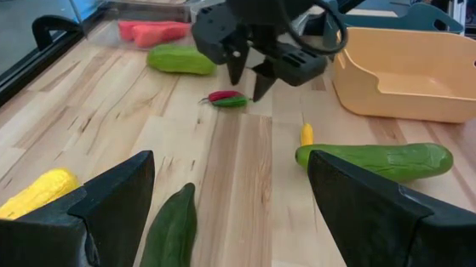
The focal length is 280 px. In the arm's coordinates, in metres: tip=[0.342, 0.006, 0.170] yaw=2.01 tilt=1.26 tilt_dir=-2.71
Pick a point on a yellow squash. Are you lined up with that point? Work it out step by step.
Yellow squash: pixel (56, 183)
Going straight down, the gripper lands: below the picture
Gap right in the picture ≈ -0.153 m
Gap up in the picture ≈ 0.096 m
Picture right, in the arm's axes = (cos(yaw), sin(yaw)) = (cos(2.01), sin(2.01)) = (-0.425, 0.905)
Picture up, in the arm's axes = (-sin(yaw), cos(yaw)) = (-0.905, -0.425)
Move = gap right × picture right + gap up × picture up = -0.153 × (-0.425, 0.905) + 0.096 × (-0.905, -0.425) = (-0.022, -0.179) m
Target = tip + move = (0.342, 0.006) + (-0.022, -0.179) = (0.320, -0.173) m
Distance to move = √((-0.022)² + (-0.179)²) = 0.180 m
Lined up (within 0.02 m)? 0.180 ≥ 0.02, so no
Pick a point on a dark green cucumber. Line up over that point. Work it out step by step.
Dark green cucumber: pixel (172, 231)
Going straight down, the gripper lands: below the picture
Gap right in the picture ≈ -0.037 m
Gap up in the picture ≈ 0.054 m
Picture right, in the arm's axes = (cos(yaw), sin(yaw)) = (cos(2.01), sin(2.01)) = (-0.425, 0.905)
Picture up, in the arm's axes = (-sin(yaw), cos(yaw)) = (-0.905, -0.425)
Move = gap right × picture right + gap up × picture up = -0.037 × (-0.425, 0.905) + 0.054 × (-0.905, -0.425) = (-0.033, -0.056) m
Target = tip + move = (0.342, 0.006) + (-0.033, -0.056) = (0.309, -0.050) m
Distance to move = √((-0.033)² + (-0.056)²) = 0.065 m
Lined up already (within 0.02 m)? 0.065 ≥ 0.02, so no
